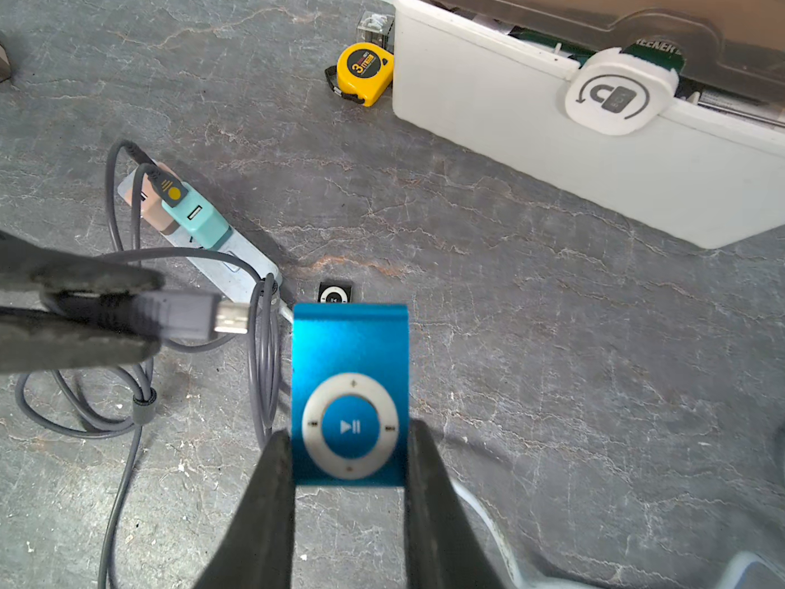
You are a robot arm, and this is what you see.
1. Which one is more in the foreground, the power strip @ (227, 275) or the yellow tape measure? Answer in a sentence.
Of the power strip @ (227, 275) and the yellow tape measure, nearest the camera position is the power strip.
2. Estimate how far the power strip @ (227, 275) lies from the yellow tape measure @ (361, 71) in the physical scene. Answer in a sentence.
The distance separating the yellow tape measure @ (361, 71) and the power strip @ (227, 275) is roughly 0.230 metres.
3. What width must the gripper clear to close on the yellow tape measure? Answer in a sentence.
The physical width of the yellow tape measure comes out to 0.058 metres.
